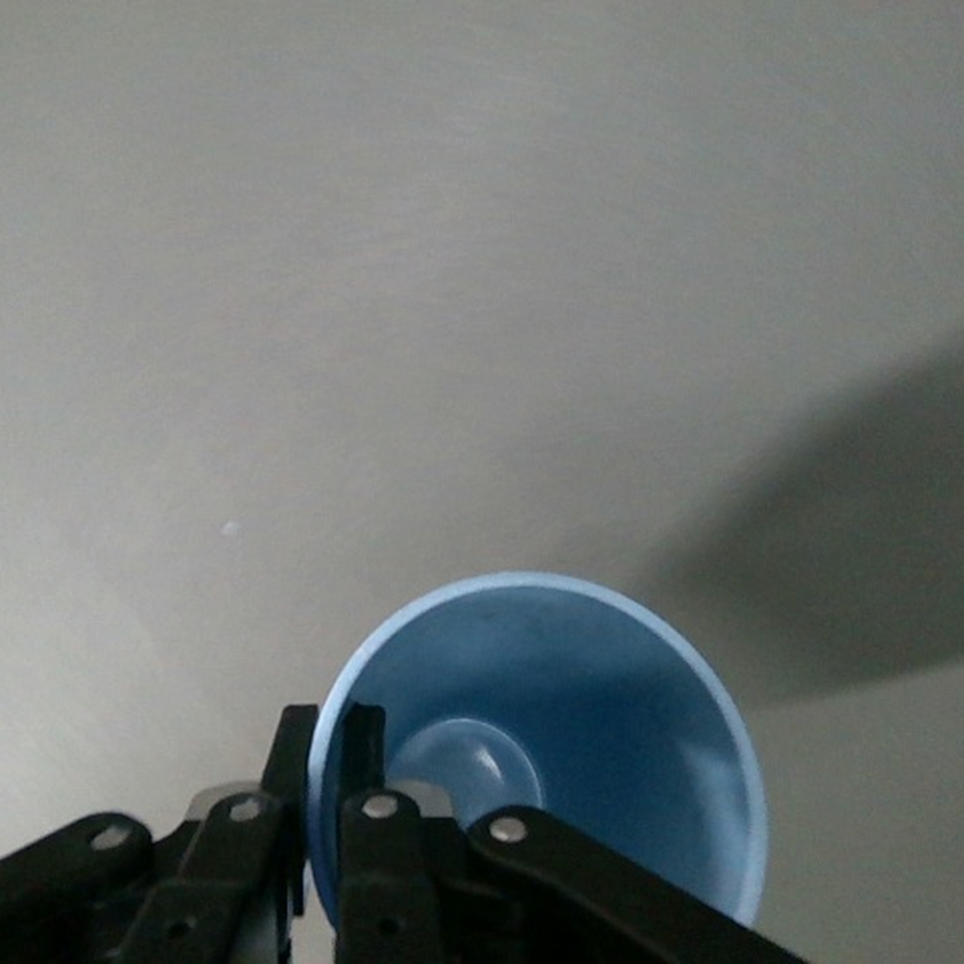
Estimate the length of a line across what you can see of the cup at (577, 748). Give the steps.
True span ~ 7.8 cm
Opposite edges: (312, 745), (754, 750)
Span in the image = sqrt((754 - 312)**2 + (750 - 745)**2) = 442 px
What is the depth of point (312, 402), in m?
0.312
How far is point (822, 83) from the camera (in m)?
0.177
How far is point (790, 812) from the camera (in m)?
0.280
